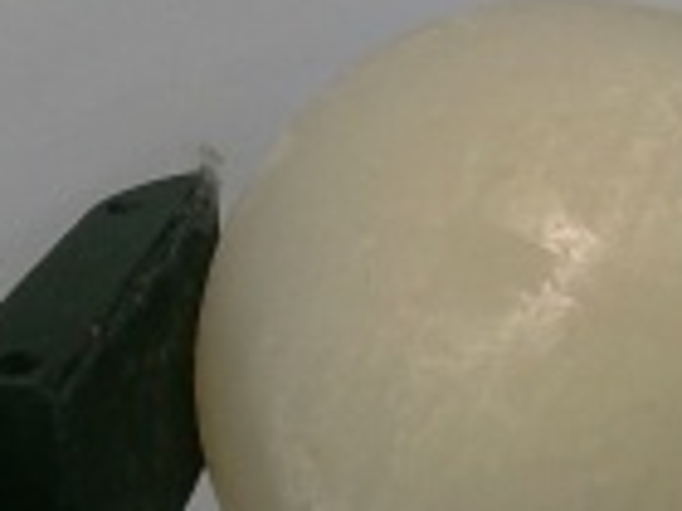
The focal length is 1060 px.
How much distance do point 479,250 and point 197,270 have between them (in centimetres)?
2.6

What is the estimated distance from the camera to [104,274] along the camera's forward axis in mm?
82

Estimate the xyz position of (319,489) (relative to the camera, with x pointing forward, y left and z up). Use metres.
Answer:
(0.077, 0.001, -0.016)

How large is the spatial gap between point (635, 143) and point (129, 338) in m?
0.040

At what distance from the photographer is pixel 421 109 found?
0.084 m

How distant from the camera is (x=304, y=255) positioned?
0.269ft

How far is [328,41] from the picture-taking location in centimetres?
19.0

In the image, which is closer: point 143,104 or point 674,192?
point 674,192

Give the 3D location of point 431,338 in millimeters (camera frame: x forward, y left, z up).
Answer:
(76, -7, -6)

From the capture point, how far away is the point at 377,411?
0.076 metres

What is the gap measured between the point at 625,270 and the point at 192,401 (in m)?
0.038

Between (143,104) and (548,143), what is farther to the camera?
(143,104)

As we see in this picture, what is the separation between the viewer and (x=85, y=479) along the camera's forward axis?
7.3 cm

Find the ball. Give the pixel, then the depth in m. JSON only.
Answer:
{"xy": [587, 377], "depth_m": 0.073}

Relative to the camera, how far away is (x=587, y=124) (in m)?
0.079

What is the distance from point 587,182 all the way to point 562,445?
1.9 cm

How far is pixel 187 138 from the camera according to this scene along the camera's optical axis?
18.5 cm
